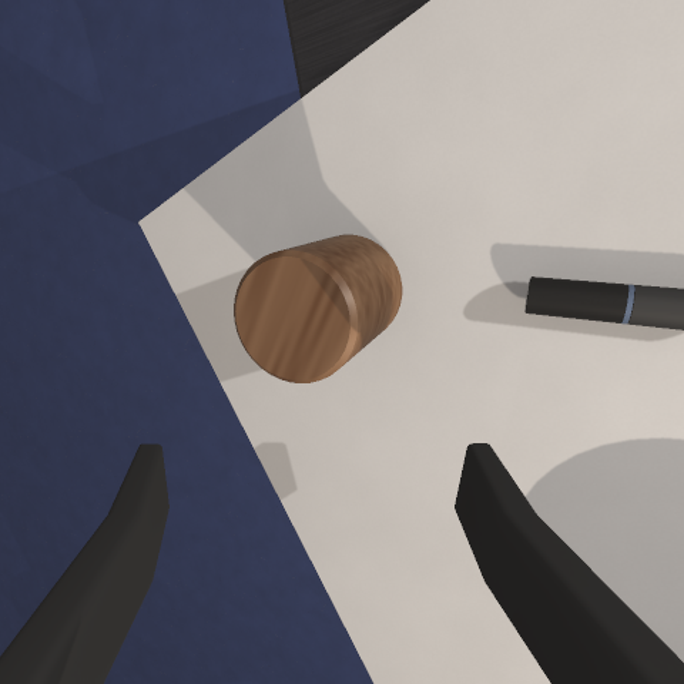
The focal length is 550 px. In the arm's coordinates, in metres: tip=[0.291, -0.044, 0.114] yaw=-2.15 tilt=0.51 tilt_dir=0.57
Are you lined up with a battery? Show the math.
Battery: at (627, 304)
Spot straight below the gripper: (378, 398)
Error right in the image ≈ 0.067 m
Error up in the image ≈ 0.042 m
Image right, in the arm's axes = (cos(yaw), sin(yaw)) = (cos(-2.15), sin(-2.15)) = (-0.547, -0.837)
Image up, in the arm's axes = (-sin(yaw), cos(yaw)) = (0.837, -0.547)
Move = error right × image right + error up × image up = 0.067 × (-0.547, -0.837) + 0.042 × (0.837, -0.547) = (-0.001, -0.079) m
Goal = tip + move = (0.291, -0.044) + (-0.001, -0.079) = (0.290, -0.123) m
Length of the move = √((-0.001)² + (-0.079)²) = 0.079 m
Lined up (within 0.02 m)? 0.079 ≥ 0.02, so no
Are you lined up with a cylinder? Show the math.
Cylinder: at (315, 305)
Spot straight below the gripper: (378, 398)
Error right in the image ≈ -0.004 m
Error up in the image ≈ 0.043 m
Image right, in the arm's axes = (cos(yaw), sin(yaw)) = (cos(-2.15), sin(-2.15)) = (-0.547, -0.837)
Image up, in the arm's axes = (-sin(yaw), cos(yaw)) = (0.837, -0.547)
Move = error right × image right + error up × image up = -0.004 × (-0.547, -0.837) + 0.043 × (0.837, -0.547) = (0.038, -0.020) m
Goal = tip + move = (0.291, -0.044) + (0.038, -0.020) = (0.329, -0.064) m
Length of the move = √(0.038² + (-0.020)²) = 0.043 m
Lined up (within 0.02 m)? 0.043 ≥ 0.02, so no
